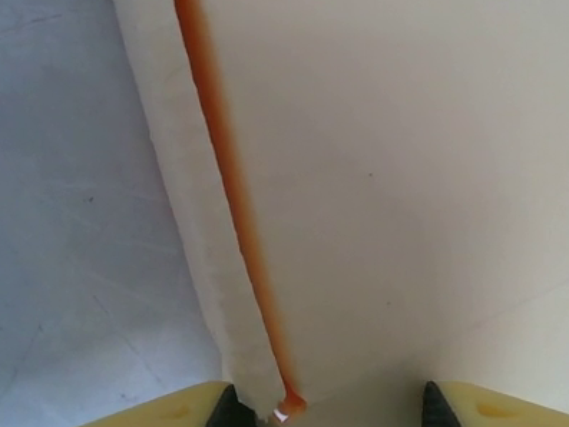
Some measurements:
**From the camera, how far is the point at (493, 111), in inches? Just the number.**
3.6

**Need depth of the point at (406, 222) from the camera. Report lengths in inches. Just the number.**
3.5

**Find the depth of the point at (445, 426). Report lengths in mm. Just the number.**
77

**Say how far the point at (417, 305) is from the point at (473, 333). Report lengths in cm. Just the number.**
1.7

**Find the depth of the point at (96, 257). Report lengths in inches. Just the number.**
4.2

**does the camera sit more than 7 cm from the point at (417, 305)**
Yes

